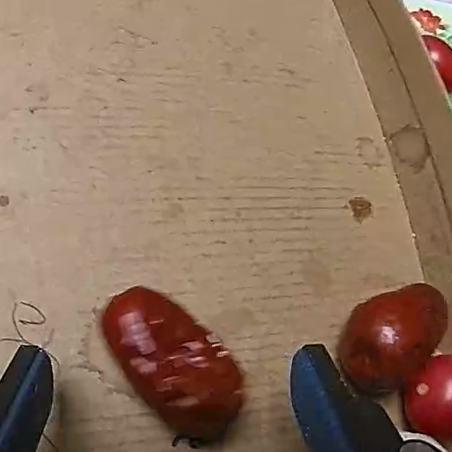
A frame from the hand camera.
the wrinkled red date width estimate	2.4 centimeters
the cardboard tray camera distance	18.1 centimeters
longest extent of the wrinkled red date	4.5 centimeters
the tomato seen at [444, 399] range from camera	14.2 centimeters
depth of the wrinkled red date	12.5 centimeters
